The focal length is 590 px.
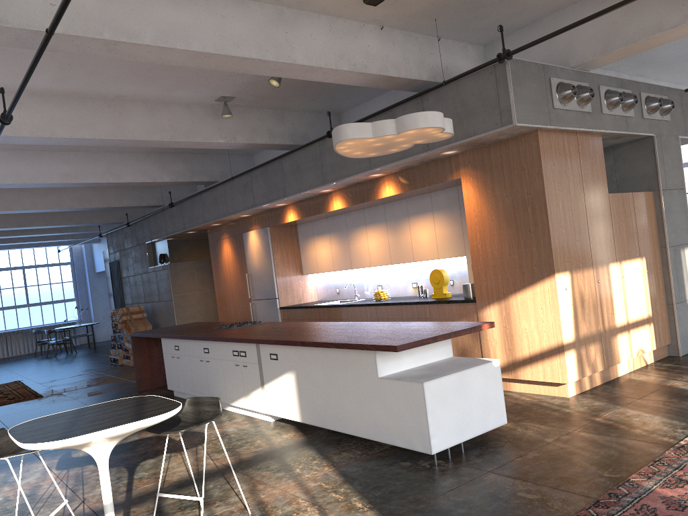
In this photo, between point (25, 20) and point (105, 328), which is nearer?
point (25, 20)

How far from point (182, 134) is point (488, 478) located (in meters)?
5.77

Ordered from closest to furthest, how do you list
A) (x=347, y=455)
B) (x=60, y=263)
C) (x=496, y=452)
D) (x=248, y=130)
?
(x=496, y=452)
(x=347, y=455)
(x=248, y=130)
(x=60, y=263)

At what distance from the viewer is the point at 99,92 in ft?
22.7

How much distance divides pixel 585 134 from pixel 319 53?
3.00 meters

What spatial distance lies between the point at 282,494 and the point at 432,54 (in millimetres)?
4689

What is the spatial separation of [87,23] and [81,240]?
17.7 meters

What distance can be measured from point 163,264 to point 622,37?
1031 centimetres

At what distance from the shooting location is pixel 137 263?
14.4 metres

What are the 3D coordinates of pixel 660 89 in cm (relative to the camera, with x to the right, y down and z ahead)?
(362, -225, 740)

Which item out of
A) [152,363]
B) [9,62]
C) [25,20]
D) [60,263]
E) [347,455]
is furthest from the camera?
[60,263]

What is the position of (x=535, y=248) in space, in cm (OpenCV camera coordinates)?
(170, -23, 607)

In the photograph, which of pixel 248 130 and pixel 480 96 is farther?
pixel 248 130

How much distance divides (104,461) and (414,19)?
15.9ft

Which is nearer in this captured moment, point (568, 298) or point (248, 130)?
point (568, 298)

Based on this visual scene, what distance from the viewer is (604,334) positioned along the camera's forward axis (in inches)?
252

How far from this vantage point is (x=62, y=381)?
1211 cm

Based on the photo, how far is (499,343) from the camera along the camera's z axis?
6.57m

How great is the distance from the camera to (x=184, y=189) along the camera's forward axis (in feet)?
44.7

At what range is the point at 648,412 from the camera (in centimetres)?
520

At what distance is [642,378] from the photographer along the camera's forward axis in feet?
21.1

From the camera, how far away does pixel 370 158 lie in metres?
7.20

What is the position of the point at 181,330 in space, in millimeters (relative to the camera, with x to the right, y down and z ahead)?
(-2806, 886, 8901)
